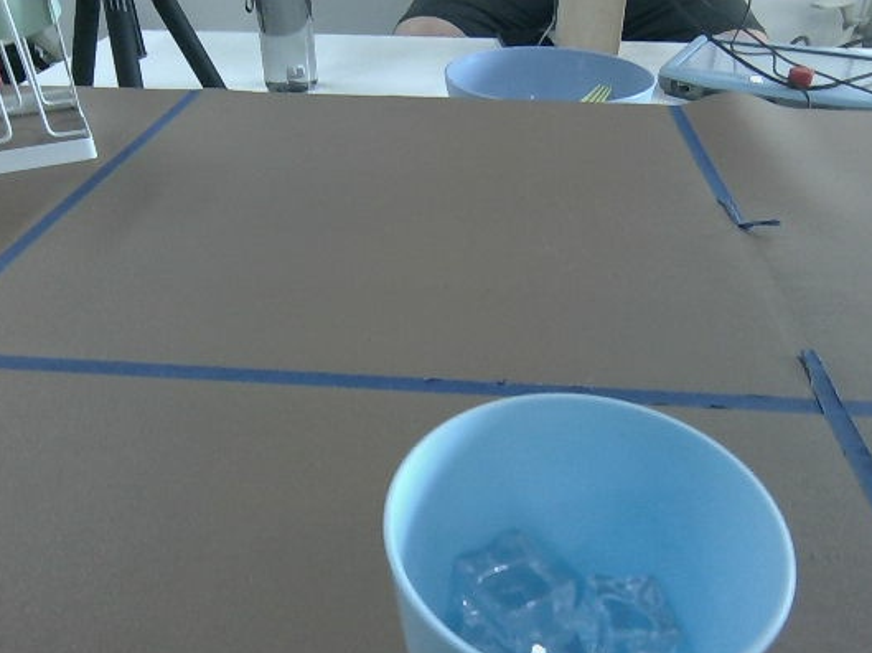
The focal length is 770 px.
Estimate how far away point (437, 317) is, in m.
0.367
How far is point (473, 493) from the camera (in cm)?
18.7
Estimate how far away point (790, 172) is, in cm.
51.7
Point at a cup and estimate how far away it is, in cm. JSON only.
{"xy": [614, 483], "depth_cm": 18.8}
